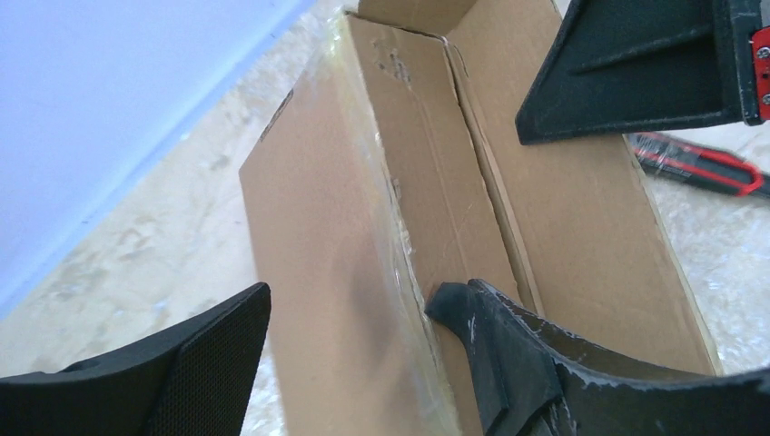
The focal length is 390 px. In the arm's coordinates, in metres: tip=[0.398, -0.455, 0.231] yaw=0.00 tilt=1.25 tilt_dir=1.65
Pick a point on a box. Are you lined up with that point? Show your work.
Box: pixel (405, 200)
Going straight down, the gripper lands at: (375, 290)
Error right in the picture ≈ 0.015 m
Error up in the picture ≈ 0.032 m
Picture right, in the arm's axes = (cos(yaw), sin(yaw)) = (cos(0.00), sin(0.00)) = (1.000, 0.000)
Picture up, in the arm's axes = (-sin(yaw), cos(yaw)) = (0.000, 1.000)
Move = error right · picture right + error up · picture up = 0.015 · (1.000, 0.000) + 0.032 · (0.000, 1.000) = (0.015, 0.032) m
Goal = tip + move = (0.398, -0.455) + (0.015, 0.032) = (0.413, -0.423) m
Distance to move = √(0.015² + 0.032²) = 0.035 m
Lined up (within 0.02 m)? 0.035 ≥ 0.02, so no
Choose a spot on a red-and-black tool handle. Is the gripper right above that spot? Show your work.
Red-and-black tool handle: pixel (709, 168)
Going straight down, the gripper lands at: (375, 290)
Error right in the picture ≈ 0.227 m
Error up in the picture ≈ 0.121 m
Picture right, in the arm's axes = (cos(yaw), sin(yaw)) = (cos(0.00), sin(0.00)) = (1.000, 0.000)
Picture up, in the arm's axes = (-sin(yaw), cos(yaw)) = (0.000, 1.000)
Move = error right · picture right + error up · picture up = 0.227 · (1.000, 0.000) + 0.121 · (0.000, 1.000) = (0.227, 0.121) m
Goal = tip + move = (0.398, -0.455) + (0.227, 0.121) = (0.625, -0.334) m
Distance to move = √(0.227² + 0.121²) = 0.257 m
Lined up (within 0.02 m)? 0.257 ≥ 0.02, so no
